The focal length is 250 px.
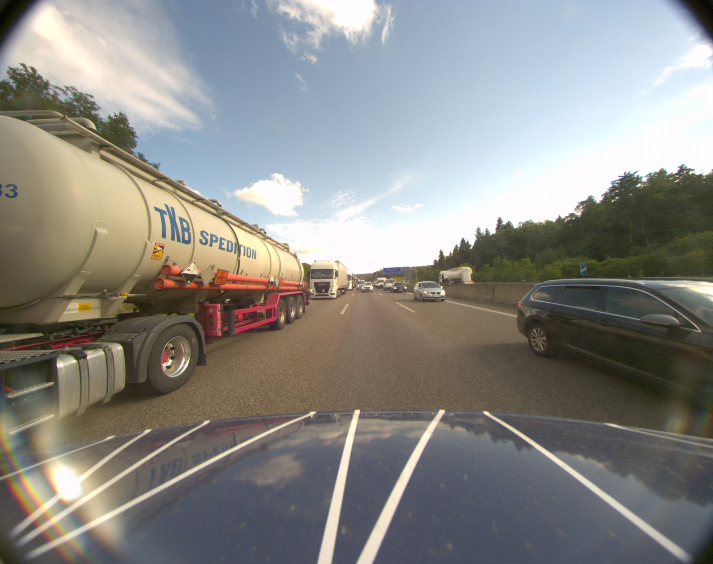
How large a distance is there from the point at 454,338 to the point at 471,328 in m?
1.74

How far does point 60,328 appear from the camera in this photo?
303 cm

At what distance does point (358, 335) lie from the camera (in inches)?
311

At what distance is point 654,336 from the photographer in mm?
2690

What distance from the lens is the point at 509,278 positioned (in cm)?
5016

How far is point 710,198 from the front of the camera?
5986cm

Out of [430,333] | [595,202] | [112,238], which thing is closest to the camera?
[112,238]

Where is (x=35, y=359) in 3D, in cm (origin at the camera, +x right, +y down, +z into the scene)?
(-355, 82, 276)

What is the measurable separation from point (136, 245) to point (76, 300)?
35.0 inches

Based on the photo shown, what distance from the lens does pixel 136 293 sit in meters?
3.65

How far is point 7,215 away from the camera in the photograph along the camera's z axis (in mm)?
2340

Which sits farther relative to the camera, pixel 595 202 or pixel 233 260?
pixel 595 202

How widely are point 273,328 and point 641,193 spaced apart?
8750cm

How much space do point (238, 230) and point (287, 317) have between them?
3573 mm

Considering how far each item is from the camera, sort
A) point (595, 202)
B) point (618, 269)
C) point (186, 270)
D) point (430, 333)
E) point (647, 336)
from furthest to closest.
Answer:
point (595, 202)
point (618, 269)
point (430, 333)
point (186, 270)
point (647, 336)

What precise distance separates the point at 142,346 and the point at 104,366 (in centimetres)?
43

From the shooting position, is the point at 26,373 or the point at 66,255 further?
the point at 66,255

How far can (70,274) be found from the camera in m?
2.72

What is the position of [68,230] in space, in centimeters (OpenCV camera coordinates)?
(-301, -56, 260)

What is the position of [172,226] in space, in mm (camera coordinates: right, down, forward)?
(-3024, -950, 4089)

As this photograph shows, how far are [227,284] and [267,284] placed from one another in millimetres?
2233

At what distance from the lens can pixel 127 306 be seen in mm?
3743

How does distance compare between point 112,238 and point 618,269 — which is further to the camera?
point 618,269
